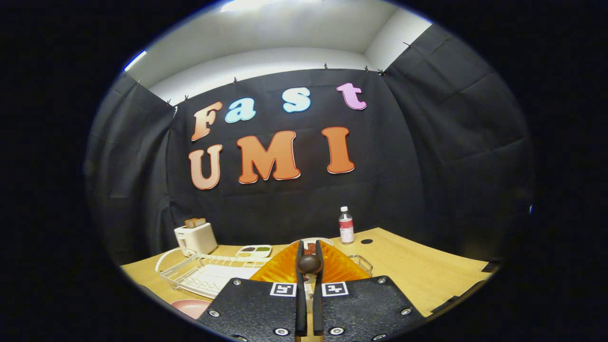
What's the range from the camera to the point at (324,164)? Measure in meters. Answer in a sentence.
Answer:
Along the camera's viewing axis, the point at (324,164) is 0.837 meters out.
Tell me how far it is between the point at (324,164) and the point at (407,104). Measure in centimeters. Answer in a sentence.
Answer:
From the point at (324,164) to the point at (407,104) it is 75.1 centimeters.
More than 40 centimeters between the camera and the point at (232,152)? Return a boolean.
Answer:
true
